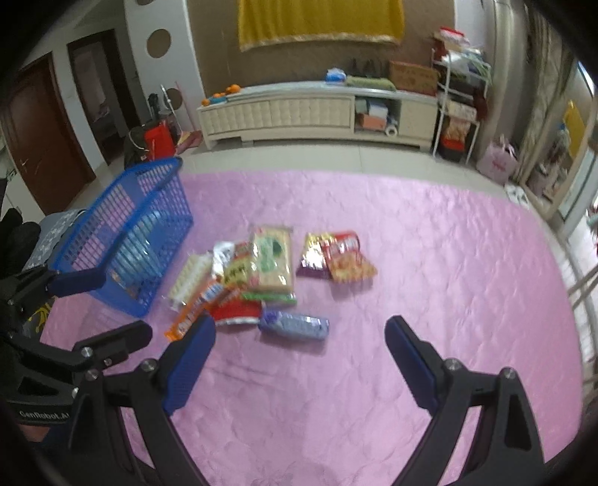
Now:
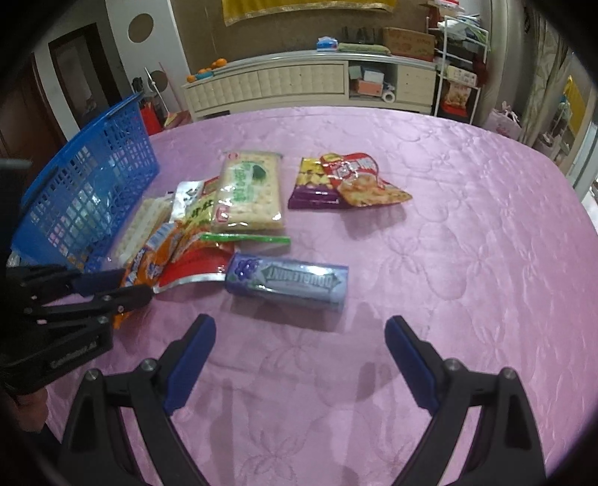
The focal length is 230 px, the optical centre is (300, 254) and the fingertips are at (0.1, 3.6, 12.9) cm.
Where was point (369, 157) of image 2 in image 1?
[354, 236]
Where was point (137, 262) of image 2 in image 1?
[195, 307]
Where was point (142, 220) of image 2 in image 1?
[191, 272]
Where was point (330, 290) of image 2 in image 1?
[318, 332]
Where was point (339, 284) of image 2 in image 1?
[323, 329]
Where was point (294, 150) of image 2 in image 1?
[302, 223]
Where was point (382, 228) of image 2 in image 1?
[355, 293]
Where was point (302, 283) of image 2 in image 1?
[302, 327]
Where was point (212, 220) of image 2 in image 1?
[248, 283]
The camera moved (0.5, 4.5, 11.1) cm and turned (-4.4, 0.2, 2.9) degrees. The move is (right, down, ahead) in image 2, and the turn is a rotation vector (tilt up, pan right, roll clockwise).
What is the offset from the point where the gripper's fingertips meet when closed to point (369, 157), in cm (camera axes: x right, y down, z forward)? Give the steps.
Same point in image 1: (354, 236)
Lens distortion: too large to triangulate
Depth by eye ≈ 21.5 cm
Right of the camera ≈ 7.1 cm
Down from the camera ≈ -10.0 cm
From the fingertips = (right, down, depth) - fingertips = (7.1, -10.0, 21.5) - (0.1, 3.6, 12.9) = (7.0, -13.6, 8.6) cm
If I closed now, would that point be between the fingertips? no
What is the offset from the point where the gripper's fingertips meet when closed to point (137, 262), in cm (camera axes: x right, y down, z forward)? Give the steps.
Same point in image 1: (195, 307)
Lens distortion: too large to triangulate
Depth by eye ≈ 14.7 cm
Right of the camera ≈ -12.8 cm
Down from the camera ≈ 0.7 cm
From the fingertips = (right, down, depth) - fingertips = (-12.8, 0.7, 14.7) - (0.1, 3.6, 12.9) = (-12.9, -2.9, 1.8) cm
If I closed now, would that point be between the fingertips? no
